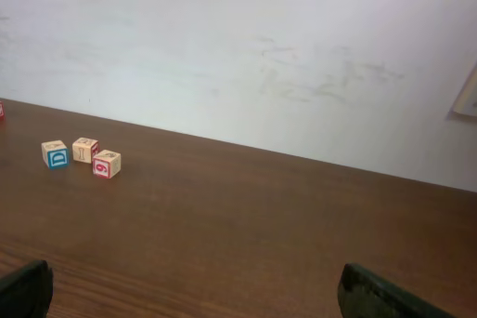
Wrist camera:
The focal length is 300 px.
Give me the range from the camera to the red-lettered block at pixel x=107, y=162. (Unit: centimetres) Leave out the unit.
44.6
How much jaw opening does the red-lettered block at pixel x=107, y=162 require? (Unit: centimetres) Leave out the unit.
4.3
